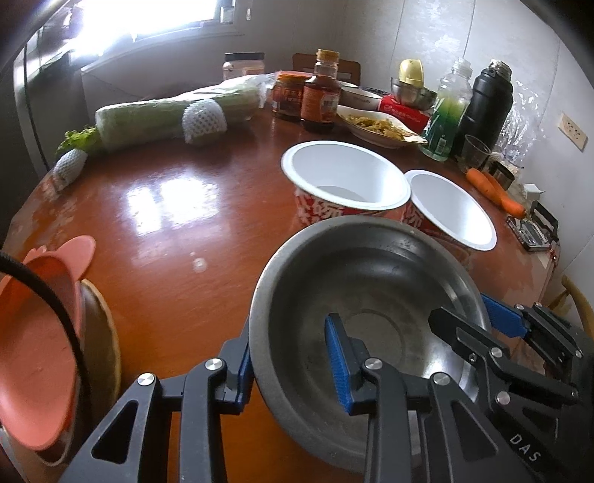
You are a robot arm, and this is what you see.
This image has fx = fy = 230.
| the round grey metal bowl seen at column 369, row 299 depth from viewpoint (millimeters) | 150 |
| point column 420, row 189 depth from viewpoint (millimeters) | 212 |
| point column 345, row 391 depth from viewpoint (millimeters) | 69 |
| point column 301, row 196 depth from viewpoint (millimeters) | 177 |
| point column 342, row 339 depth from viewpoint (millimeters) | 94 |
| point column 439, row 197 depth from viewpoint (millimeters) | 218 |
